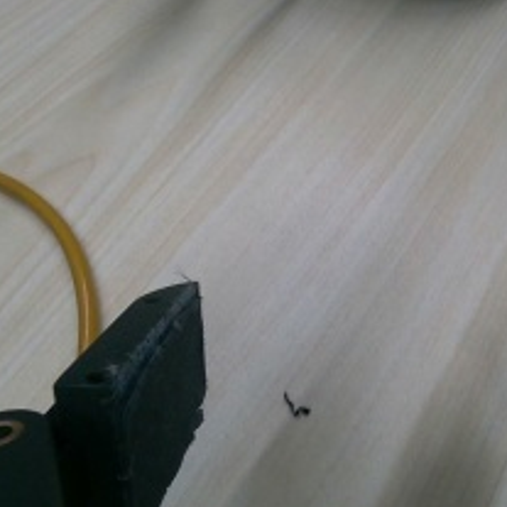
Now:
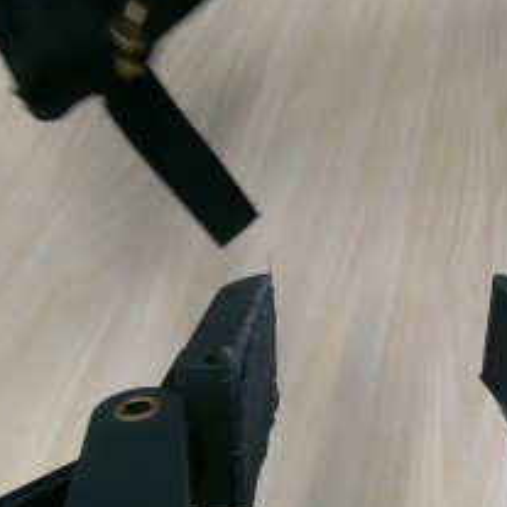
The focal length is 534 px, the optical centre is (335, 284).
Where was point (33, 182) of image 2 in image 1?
out of view
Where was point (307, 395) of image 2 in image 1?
[500, 92]
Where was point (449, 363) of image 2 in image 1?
out of view
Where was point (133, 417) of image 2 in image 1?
on the gripper
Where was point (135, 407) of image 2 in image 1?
on the gripper
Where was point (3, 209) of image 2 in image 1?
out of view
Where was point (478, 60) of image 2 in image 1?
out of view
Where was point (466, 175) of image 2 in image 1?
out of view
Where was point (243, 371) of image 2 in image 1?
on the gripper
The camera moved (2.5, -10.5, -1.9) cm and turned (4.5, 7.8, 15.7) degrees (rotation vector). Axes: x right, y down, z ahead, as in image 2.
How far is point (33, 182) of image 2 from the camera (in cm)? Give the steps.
Same point in image 1: out of view, so can't triangulate
Depth ≈ 28.2 cm
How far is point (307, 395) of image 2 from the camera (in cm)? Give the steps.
Same point in image 1: (500, 92)
Lens distortion: small
Without the rotation = (500, 92) rotated by (-4.5, -7.8, -15.7) degrees = (372, 116)
Shift in y = 116 - 395 = -279 px
Pixels from centre = 116 - 284 = -168 px
Depth = (focal length × move down - pixels from centre × move ahead) / shift = (534 × (-10.5) - (-168) × (-1.9)) / (-279) = (-5607 - 319.2) / (-279) = -5926.2 / (-279) = 21.2 cm
